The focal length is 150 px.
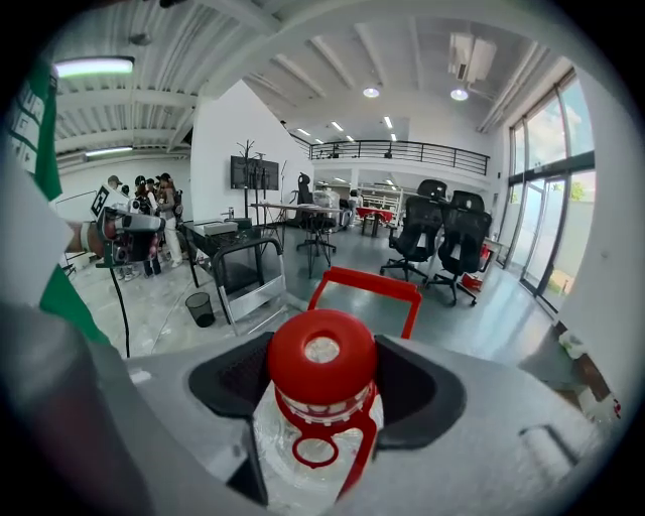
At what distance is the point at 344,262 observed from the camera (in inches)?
85.02

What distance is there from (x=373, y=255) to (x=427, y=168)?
4808 mm

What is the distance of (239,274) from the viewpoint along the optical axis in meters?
1.454

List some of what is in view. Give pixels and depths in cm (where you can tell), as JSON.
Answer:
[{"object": "red carry handle", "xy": [368, 286]}, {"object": "cart", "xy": [248, 278], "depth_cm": 140.0}, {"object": "red cap", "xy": [324, 353]}]

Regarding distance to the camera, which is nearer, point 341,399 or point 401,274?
point 341,399

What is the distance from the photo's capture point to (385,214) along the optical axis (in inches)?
142.61

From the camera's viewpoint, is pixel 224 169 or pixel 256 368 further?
pixel 224 169

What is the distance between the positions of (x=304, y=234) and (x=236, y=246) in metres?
2.779

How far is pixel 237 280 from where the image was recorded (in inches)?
52.80

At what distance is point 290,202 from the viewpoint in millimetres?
4182

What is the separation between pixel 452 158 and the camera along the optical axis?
400.5 centimetres

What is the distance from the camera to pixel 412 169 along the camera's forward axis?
15.522ft

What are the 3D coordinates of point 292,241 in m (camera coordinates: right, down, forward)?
(-0.643, -0.386, 2.922)

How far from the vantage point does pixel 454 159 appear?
3.964 metres

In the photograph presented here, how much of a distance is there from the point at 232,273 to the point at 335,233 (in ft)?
9.450

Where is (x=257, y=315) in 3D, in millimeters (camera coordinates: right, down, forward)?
(-695, 560, 1430)

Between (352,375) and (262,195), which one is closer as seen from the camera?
(352,375)

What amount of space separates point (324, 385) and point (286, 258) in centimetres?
213.1
